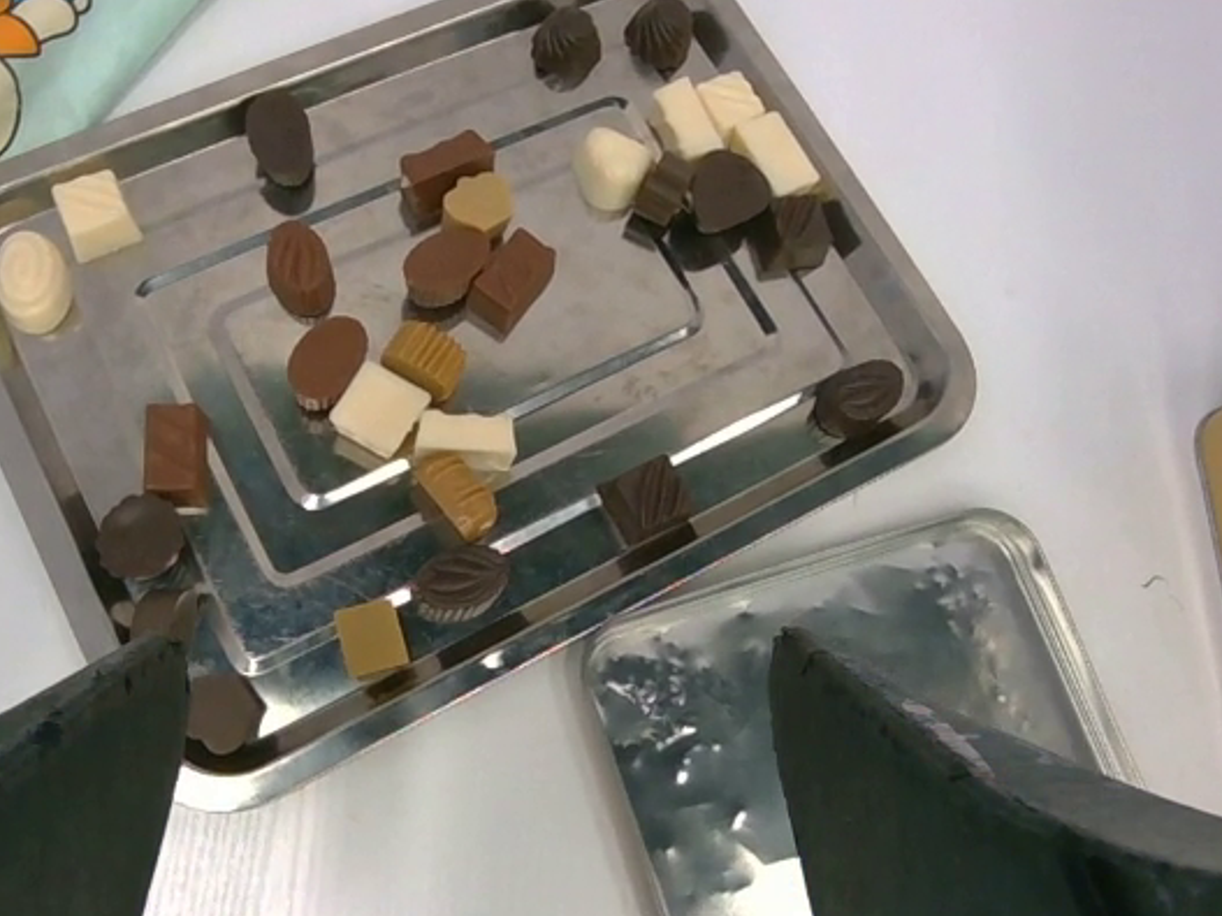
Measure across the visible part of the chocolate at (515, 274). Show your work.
Actual span ≈ 3.7 cm
Edge pixels: (480, 319), (541, 244)
Span in pixels = √((541 − 480)² + (319 − 244)²) = 97 px
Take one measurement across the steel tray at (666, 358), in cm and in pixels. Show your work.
Actual span ≈ 34.5 cm
Edge pixels: (33, 533), (815, 121)
Span in pixels = √((815 − 33)² + (533 − 121)²) = 884 px
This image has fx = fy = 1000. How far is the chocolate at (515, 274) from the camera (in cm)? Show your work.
Distance from the camera = focal length × actual span ÷ span in pixels = 1000 × 3.7 ÷ 97 = 38.1 cm
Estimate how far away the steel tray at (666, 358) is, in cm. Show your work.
Distance from the camera = focal length × actual span ÷ span in pixels = 1000 × 34.5 ÷ 884 = 39.0 cm
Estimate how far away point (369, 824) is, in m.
0.337
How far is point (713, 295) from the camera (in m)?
0.400
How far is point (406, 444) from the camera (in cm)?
36.9
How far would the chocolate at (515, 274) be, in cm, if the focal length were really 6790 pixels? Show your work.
Distance from the camera = focal length × actual span ÷ span in pixels = 6790 × 3.7 ÷ 97 = 259.0 cm
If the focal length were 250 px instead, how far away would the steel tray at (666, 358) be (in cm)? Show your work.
Distance from the camera = focal length × actual span ÷ span in pixels = 250 × 34.5 ÷ 884 = 9.8 cm
